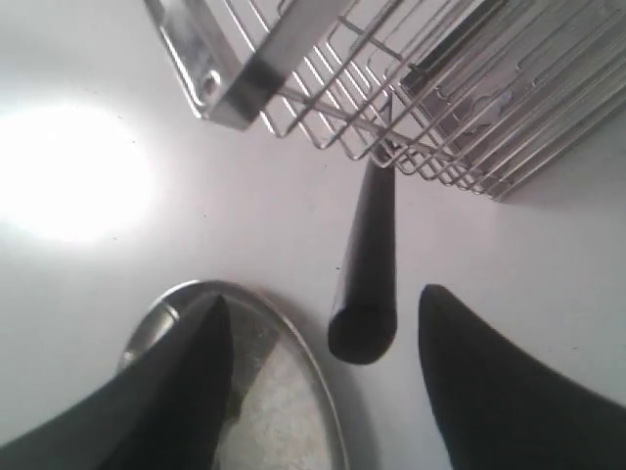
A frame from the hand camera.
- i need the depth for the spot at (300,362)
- 329 millimeters
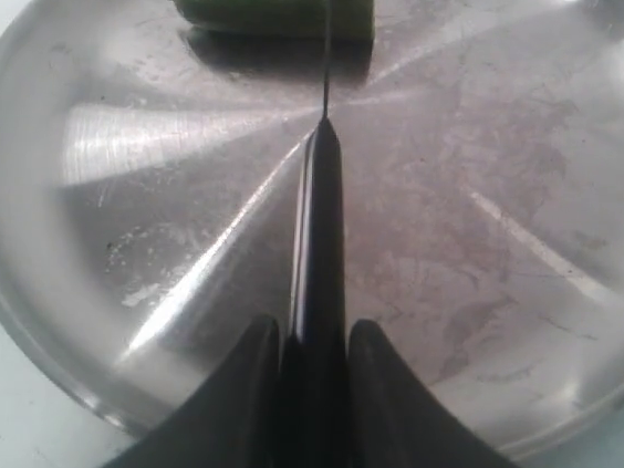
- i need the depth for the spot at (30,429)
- 148 millimeters
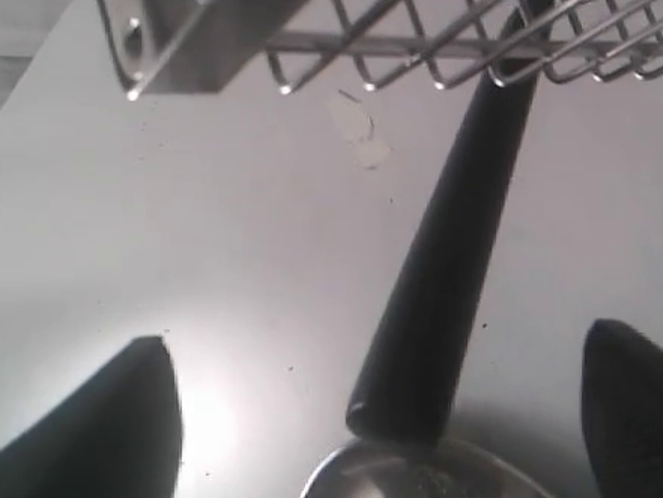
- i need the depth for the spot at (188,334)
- 499 millimeters
